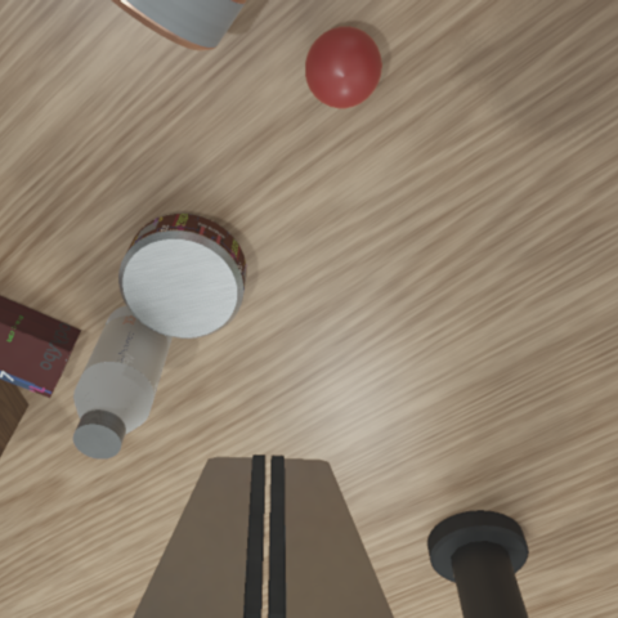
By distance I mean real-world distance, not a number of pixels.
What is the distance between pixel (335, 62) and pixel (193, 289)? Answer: 16.9 cm
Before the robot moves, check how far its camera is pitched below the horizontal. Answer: 57°
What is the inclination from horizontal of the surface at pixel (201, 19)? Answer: 45°
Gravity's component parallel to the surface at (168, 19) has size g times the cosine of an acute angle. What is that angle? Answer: 65°
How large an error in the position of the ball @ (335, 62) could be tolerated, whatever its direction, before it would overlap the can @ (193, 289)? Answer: 10.8 cm
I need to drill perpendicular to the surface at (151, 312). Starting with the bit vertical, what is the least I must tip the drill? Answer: 0°
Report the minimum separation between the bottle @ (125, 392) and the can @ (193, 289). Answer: 0.6 cm
